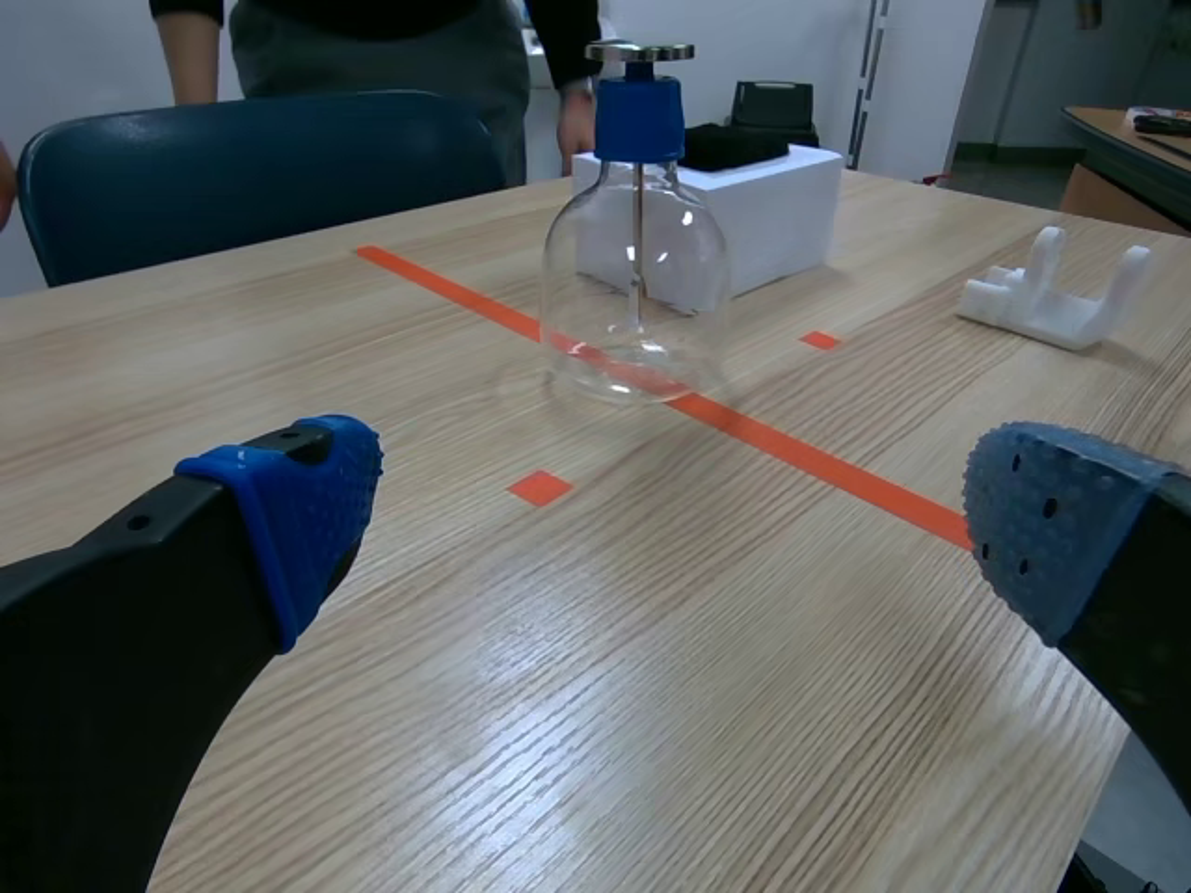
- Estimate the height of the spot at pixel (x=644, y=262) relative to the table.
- 7.5cm
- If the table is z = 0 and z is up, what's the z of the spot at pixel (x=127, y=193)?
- 2.9cm
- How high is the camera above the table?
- 18.0cm
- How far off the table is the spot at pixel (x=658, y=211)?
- 9.3cm
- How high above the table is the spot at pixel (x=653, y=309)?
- 5.5cm
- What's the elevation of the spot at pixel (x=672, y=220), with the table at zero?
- 9.0cm
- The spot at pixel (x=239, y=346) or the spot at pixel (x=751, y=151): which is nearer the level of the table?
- the spot at pixel (x=239, y=346)
